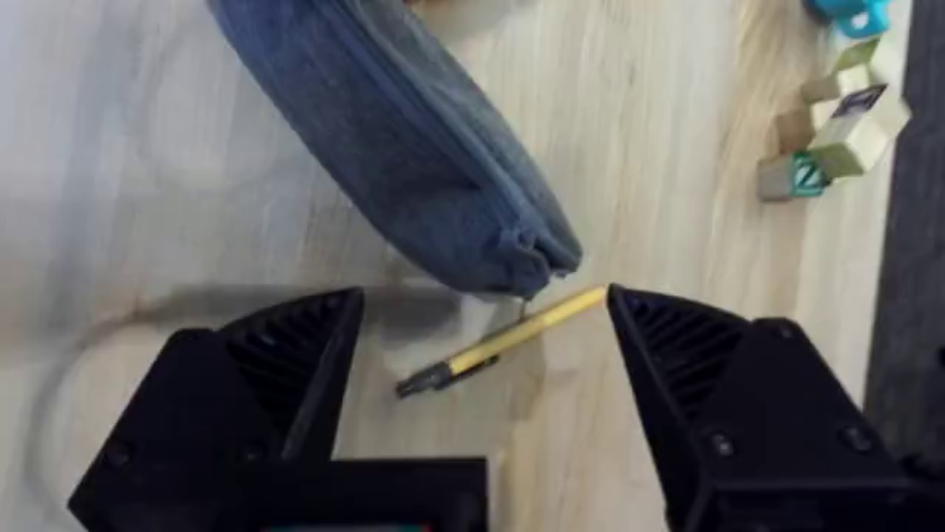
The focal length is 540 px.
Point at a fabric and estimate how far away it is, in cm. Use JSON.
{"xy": [402, 127], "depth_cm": 23.2}
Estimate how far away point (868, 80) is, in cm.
40.1
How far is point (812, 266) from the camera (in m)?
0.423
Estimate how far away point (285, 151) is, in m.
0.294
